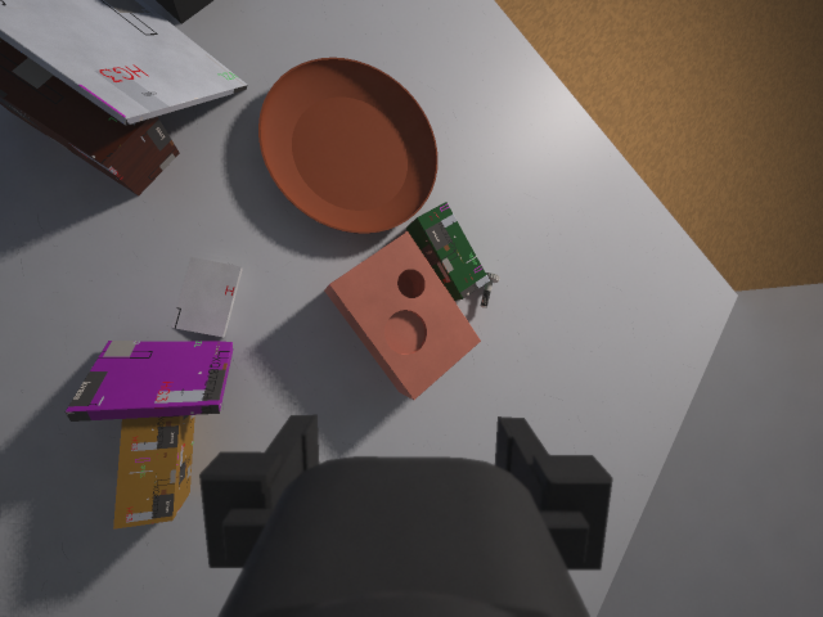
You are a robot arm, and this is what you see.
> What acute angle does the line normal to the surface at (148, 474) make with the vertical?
approximately 0°
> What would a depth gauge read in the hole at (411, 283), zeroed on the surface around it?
approximately 4 cm
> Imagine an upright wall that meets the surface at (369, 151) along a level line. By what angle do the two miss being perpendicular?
approximately 0°
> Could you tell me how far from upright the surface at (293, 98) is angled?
approximately 66°
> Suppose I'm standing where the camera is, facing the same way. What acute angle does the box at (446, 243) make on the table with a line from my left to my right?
approximately 58°
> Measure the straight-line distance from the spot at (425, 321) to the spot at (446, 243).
approximately 10 cm
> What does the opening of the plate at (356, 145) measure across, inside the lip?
approximately 21 cm
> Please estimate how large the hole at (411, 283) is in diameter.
approximately 3 cm
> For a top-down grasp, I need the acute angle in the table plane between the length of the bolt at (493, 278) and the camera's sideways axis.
approximately 74°
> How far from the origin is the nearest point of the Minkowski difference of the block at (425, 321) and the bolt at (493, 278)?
approximately 5 cm
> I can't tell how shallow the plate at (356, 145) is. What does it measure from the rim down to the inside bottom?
approximately 2 cm
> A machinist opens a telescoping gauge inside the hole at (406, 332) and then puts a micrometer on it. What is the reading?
approximately 5 cm
